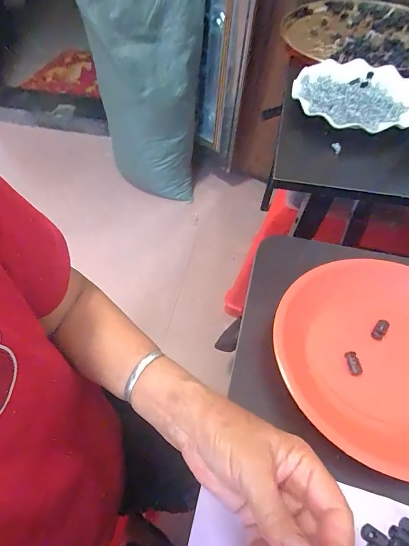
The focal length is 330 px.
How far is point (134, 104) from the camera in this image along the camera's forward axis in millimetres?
1324

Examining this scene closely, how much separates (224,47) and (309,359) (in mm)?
1286

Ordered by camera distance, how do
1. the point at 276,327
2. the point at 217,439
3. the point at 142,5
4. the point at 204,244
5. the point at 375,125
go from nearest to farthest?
the point at 217,439
the point at 276,327
the point at 375,125
the point at 142,5
the point at 204,244

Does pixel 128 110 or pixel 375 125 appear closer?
pixel 375 125

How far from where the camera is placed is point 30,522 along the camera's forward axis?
228mm

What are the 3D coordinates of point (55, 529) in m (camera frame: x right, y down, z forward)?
(-0.128, 0.221, 0.250)

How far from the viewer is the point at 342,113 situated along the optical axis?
507 mm

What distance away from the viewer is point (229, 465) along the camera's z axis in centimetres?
20.6

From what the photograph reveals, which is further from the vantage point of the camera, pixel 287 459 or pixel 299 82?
pixel 299 82

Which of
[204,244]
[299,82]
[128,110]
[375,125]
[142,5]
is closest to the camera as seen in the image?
[375,125]

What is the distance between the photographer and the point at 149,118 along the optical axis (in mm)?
1361

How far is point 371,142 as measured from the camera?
0.522 meters

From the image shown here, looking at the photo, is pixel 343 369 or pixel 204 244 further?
pixel 204 244

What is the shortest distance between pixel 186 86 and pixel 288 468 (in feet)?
4.644

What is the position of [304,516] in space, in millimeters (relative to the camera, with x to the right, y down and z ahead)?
(64, 159, 211)

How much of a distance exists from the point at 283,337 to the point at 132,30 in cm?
124.7

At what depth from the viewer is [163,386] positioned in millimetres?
265

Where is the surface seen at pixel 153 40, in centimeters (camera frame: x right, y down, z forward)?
(-18.6, -78.5, 119.7)

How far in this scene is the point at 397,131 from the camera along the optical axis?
518 millimetres

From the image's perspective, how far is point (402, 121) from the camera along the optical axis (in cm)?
51.9

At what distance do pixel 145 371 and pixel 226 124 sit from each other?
4.572ft

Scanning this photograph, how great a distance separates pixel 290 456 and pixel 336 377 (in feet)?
0.347

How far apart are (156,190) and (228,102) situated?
0.502 meters
